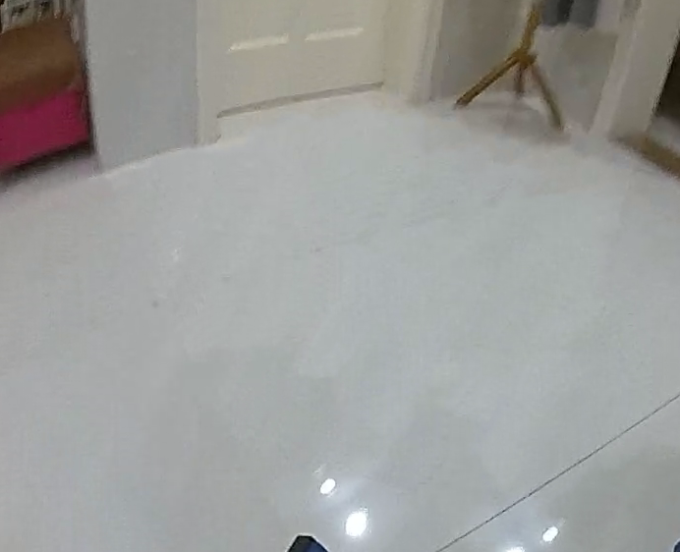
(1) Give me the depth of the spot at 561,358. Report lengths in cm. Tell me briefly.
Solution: The depth is 117.6cm.
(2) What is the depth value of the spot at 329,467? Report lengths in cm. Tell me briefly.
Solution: I'd say 95.8cm.
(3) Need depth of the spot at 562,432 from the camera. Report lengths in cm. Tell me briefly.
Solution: The camera is 101.4cm from the spot at 562,432.
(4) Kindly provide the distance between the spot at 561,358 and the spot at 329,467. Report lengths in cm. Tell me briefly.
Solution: Best guess: 54.1cm.
